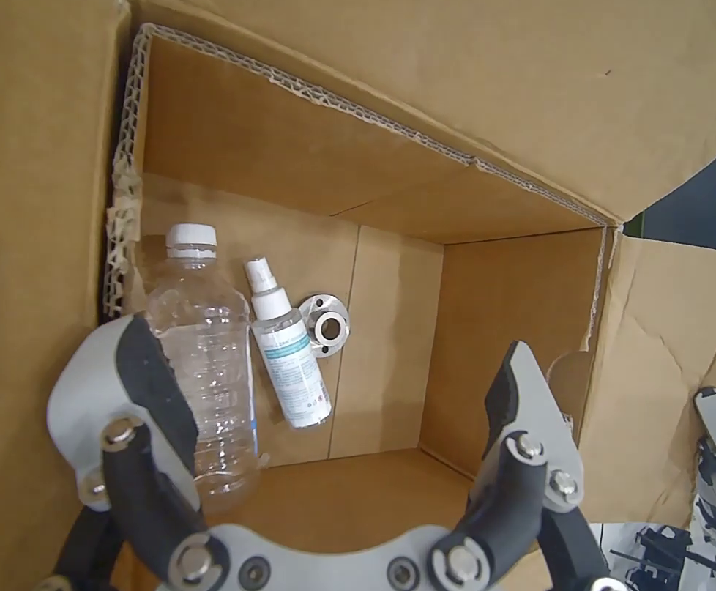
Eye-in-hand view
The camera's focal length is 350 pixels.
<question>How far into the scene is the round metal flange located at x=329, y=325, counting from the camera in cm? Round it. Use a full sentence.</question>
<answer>Seen from the camera, the round metal flange located at x=329, y=325 lies at a depth of 29 cm.</answer>
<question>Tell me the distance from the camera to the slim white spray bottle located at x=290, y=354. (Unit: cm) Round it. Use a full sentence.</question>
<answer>The z-distance from the camera to the slim white spray bottle located at x=290, y=354 is 25 cm.</answer>
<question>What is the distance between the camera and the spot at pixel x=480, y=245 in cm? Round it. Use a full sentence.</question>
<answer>The camera is separated from the spot at pixel x=480, y=245 by 35 cm.</answer>
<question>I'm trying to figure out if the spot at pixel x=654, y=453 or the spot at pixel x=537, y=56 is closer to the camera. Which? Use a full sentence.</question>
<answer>Checking the spot at pixel x=654, y=453 against the spot at pixel x=537, y=56, the one with less depth is the spot at pixel x=537, y=56.</answer>
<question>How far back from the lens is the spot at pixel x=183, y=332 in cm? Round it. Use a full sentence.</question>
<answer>The depth of the spot at pixel x=183, y=332 is 20 cm.</answer>
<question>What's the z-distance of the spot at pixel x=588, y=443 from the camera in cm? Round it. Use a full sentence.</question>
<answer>The spot at pixel x=588, y=443 is at a depth of 26 cm.</answer>
